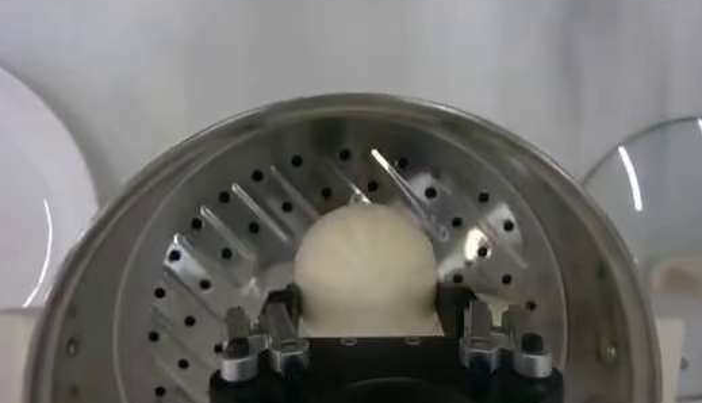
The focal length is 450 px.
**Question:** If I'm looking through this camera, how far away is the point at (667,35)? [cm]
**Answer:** 42.5 centimetres

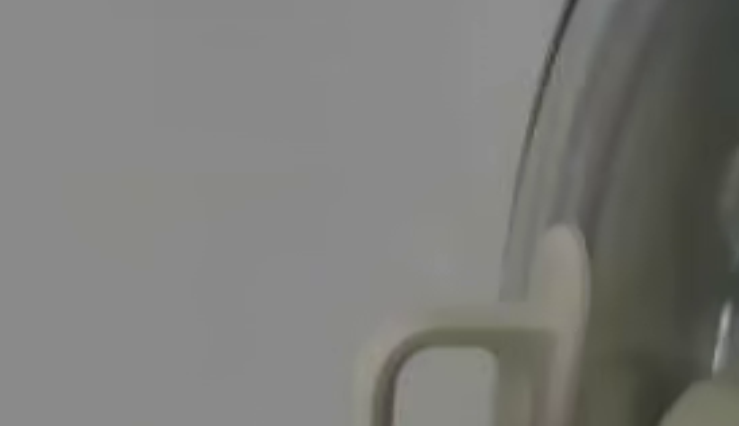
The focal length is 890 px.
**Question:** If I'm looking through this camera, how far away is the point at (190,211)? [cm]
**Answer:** 48.0 centimetres

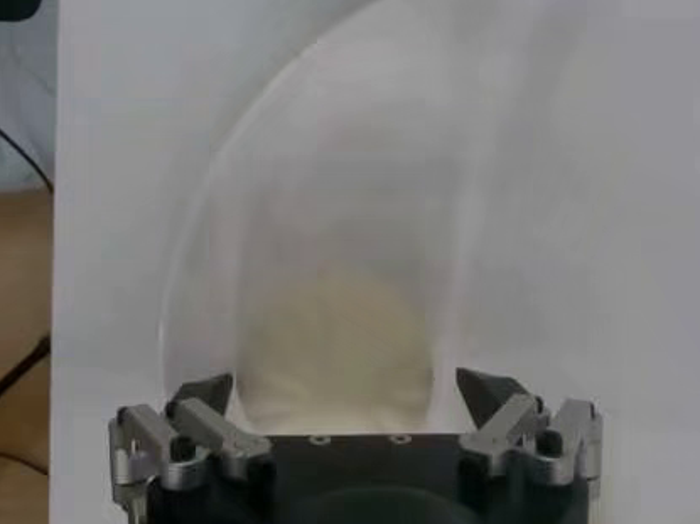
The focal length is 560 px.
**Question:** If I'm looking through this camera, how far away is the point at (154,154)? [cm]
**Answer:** 23.1 centimetres

